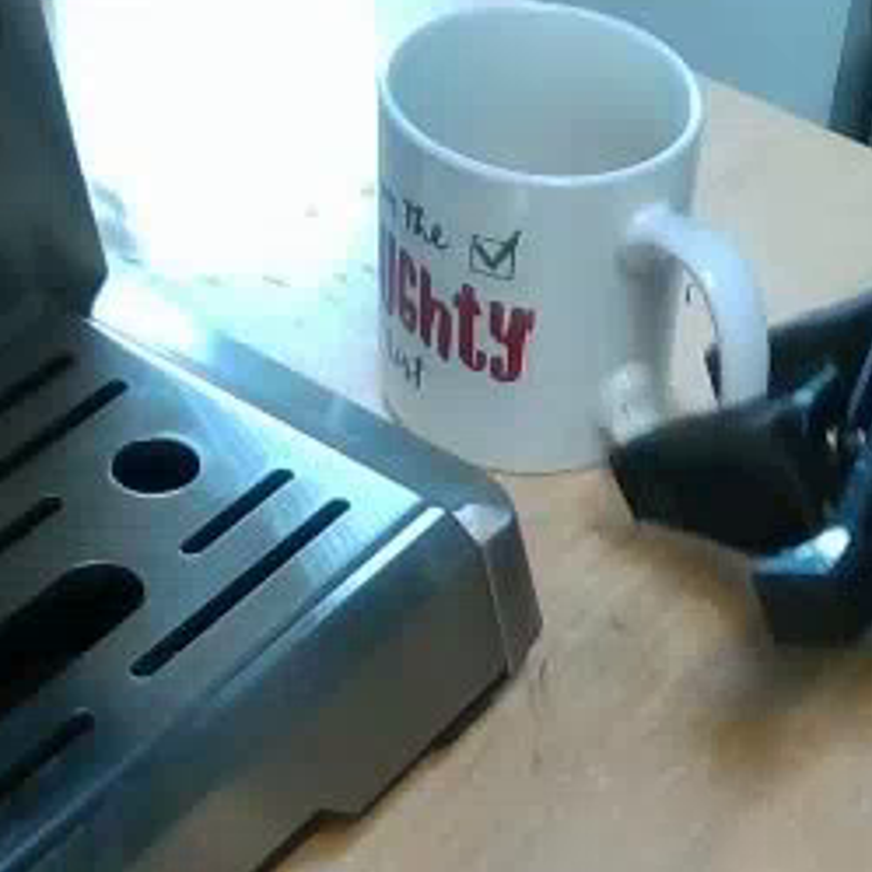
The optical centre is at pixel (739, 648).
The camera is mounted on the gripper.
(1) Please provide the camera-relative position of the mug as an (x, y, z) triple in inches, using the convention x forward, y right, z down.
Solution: (20.0, -2.2, -3.9)
